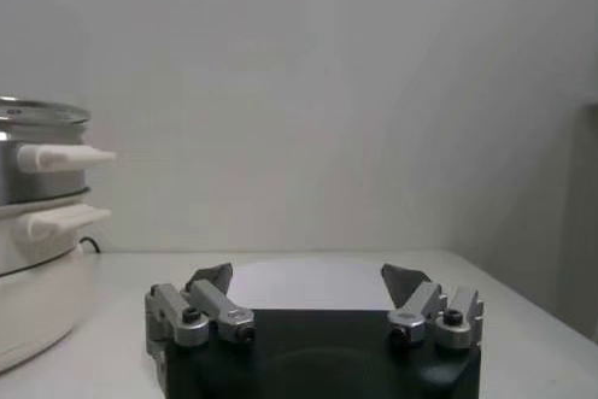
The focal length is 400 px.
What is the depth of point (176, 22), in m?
0.712
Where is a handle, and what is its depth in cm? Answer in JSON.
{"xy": [40, 158], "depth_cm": 33.1}
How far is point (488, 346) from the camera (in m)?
0.387
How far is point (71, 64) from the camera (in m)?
0.721
